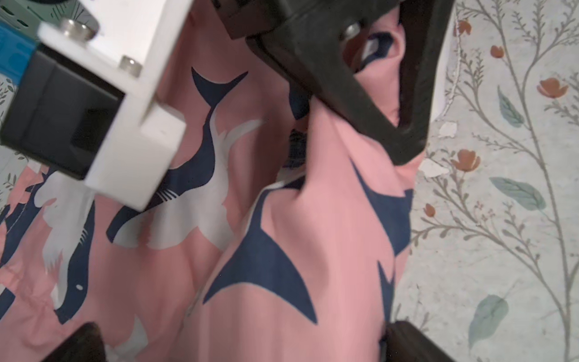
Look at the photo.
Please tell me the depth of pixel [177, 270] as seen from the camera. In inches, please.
6.9 inches
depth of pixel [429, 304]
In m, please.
0.164 metres
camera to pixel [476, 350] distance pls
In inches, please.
6.2 inches
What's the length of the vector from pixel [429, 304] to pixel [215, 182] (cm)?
12.9 centimetres
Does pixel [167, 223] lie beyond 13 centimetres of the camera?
yes
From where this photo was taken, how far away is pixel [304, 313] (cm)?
8.9 centimetres
